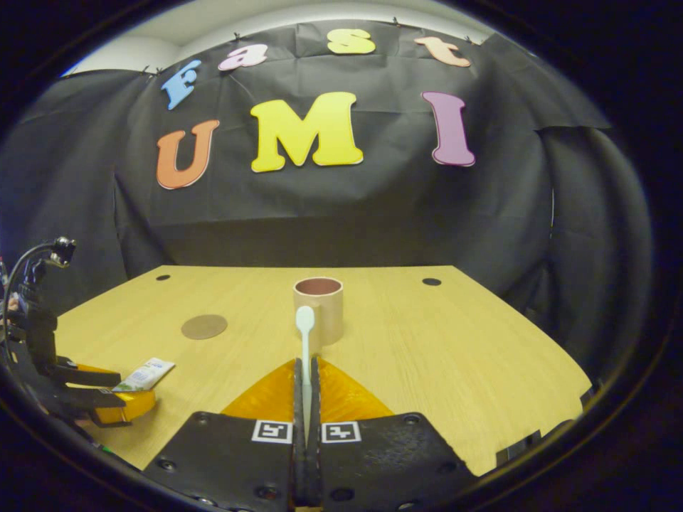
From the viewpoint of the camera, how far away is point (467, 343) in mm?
298

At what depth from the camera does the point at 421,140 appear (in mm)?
561

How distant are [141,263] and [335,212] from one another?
0.83 metres

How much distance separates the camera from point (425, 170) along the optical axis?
0.59 metres

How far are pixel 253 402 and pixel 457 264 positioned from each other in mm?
729

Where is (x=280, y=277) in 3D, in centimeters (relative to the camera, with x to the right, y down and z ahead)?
(-16.4, 6.7, 60.0)

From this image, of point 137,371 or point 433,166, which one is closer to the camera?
point 137,371

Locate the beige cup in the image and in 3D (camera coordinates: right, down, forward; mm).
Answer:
(324, 302), at (-23, 71, 299)

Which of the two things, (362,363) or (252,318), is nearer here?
(362,363)

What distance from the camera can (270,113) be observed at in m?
0.58

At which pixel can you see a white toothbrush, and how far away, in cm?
(305,323), 16.8 cm

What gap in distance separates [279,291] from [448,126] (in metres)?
0.72

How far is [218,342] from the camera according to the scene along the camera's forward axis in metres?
0.30

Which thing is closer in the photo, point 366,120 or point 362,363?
point 362,363

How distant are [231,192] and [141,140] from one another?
622mm

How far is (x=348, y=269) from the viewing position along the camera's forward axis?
26.71 inches

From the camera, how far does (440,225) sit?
2.105 feet

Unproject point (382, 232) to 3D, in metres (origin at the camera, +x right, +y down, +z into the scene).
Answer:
(0.121, -0.077, 0.659)

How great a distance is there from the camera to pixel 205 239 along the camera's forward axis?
66.0 cm
